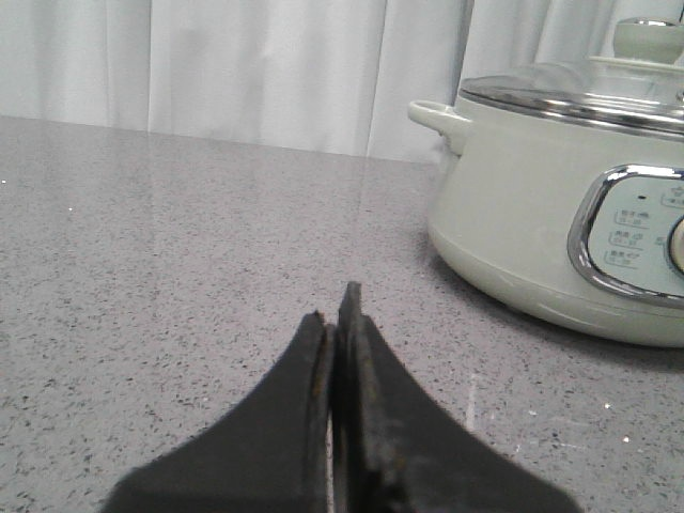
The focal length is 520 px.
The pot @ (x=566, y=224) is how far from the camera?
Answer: 11.8 inches
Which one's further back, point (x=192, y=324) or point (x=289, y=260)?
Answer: point (x=289, y=260)
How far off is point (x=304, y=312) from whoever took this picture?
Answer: 12.8 inches
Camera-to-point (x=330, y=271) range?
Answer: 15.1 inches
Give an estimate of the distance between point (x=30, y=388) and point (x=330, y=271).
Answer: 8.0 inches
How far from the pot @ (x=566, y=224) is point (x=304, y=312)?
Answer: 6.4 inches
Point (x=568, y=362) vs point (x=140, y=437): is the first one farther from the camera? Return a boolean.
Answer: true
